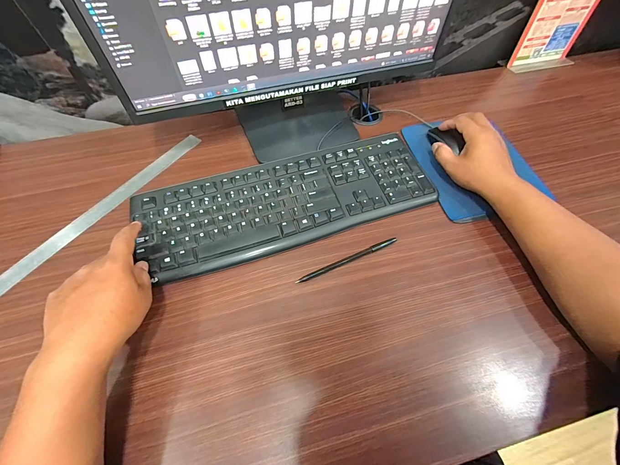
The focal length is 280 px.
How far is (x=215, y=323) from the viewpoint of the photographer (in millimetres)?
338

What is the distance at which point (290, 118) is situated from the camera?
0.512 meters

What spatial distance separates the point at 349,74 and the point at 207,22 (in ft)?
0.724

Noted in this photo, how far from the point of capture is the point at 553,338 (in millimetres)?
332

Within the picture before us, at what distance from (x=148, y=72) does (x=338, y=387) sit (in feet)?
1.469

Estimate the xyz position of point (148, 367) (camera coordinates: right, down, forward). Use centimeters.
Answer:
(-18.1, 15.1, 31.2)

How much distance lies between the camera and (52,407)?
0.211 meters

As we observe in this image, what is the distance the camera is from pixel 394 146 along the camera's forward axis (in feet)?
1.525

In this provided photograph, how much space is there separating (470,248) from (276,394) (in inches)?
12.37

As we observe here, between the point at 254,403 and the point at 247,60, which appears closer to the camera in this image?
the point at 254,403

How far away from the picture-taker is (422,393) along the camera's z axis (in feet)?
0.988

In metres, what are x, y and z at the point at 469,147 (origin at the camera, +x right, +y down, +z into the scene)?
(0.232, -0.123, 0.406)

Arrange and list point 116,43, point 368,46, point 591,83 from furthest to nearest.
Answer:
point 591,83 → point 368,46 → point 116,43

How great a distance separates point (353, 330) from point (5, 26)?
620mm

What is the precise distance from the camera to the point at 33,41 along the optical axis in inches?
15.85

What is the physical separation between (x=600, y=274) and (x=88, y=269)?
53.6 cm

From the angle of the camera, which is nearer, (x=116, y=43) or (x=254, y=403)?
(x=254, y=403)

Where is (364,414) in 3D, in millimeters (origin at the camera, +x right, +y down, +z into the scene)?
(56, 189, 290)

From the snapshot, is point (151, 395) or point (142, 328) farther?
point (142, 328)

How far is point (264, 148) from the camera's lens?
484 mm

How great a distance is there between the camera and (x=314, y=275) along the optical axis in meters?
0.367

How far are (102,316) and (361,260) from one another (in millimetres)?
289

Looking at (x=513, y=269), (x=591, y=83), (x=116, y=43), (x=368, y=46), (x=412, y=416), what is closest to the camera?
(x=412, y=416)
